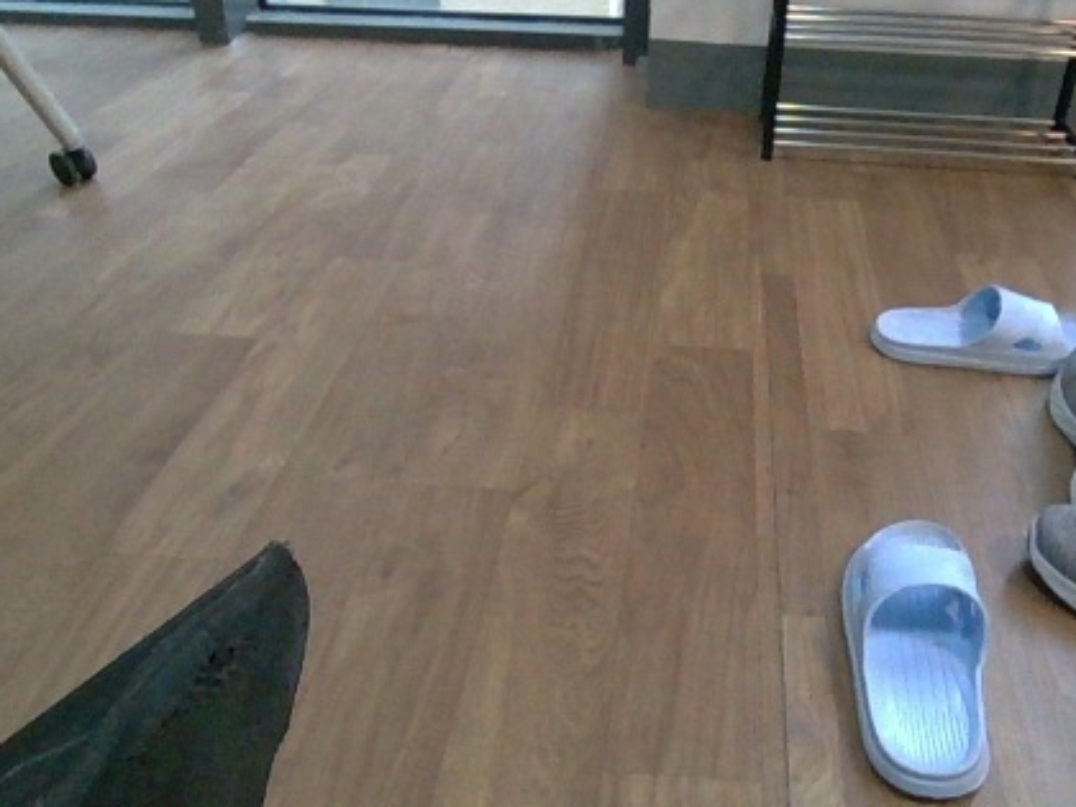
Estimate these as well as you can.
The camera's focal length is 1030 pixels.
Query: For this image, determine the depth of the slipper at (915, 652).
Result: Roughly 73.4 centimeters from the viewpoint.
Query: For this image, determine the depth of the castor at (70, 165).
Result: Roughly 148.8 centimeters from the viewpoint.
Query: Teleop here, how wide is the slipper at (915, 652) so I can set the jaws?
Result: Just about 9.7 centimeters.
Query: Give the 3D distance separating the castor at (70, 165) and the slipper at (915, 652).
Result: Approximately 136.3 centimeters.
